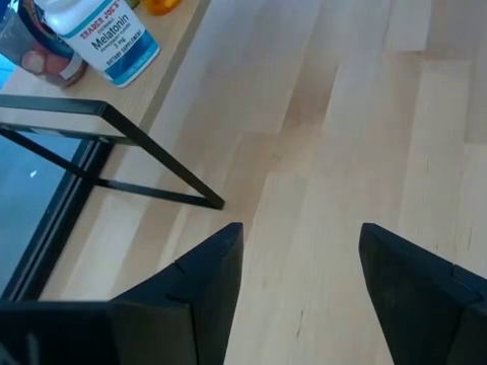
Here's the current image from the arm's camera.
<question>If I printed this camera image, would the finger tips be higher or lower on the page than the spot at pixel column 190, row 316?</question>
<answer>higher</answer>
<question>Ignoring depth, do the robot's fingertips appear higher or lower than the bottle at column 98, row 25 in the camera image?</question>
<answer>lower</answer>
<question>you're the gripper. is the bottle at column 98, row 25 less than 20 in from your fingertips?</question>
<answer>yes</answer>
